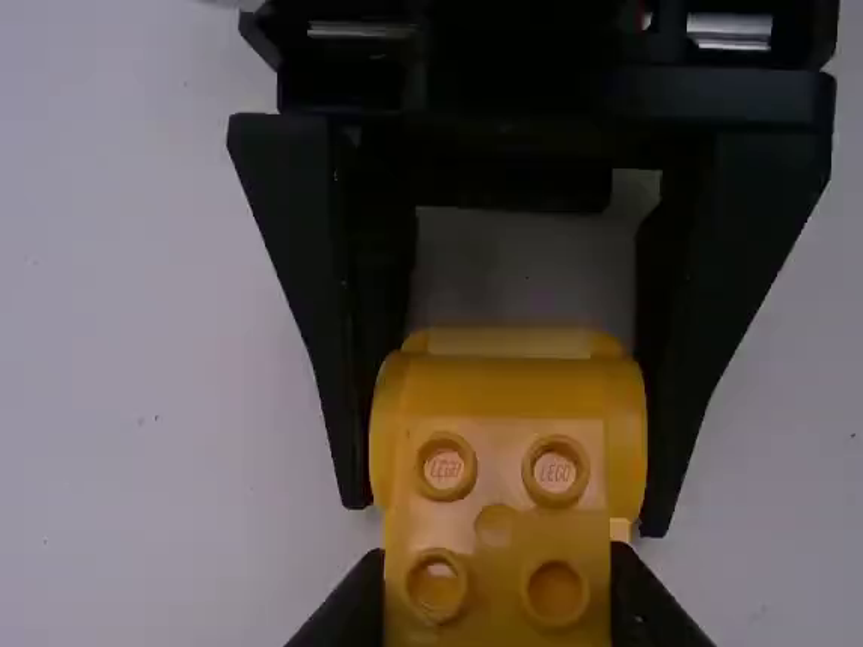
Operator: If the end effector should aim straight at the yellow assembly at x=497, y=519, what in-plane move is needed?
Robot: left 0 millimeters; up 14 millimeters
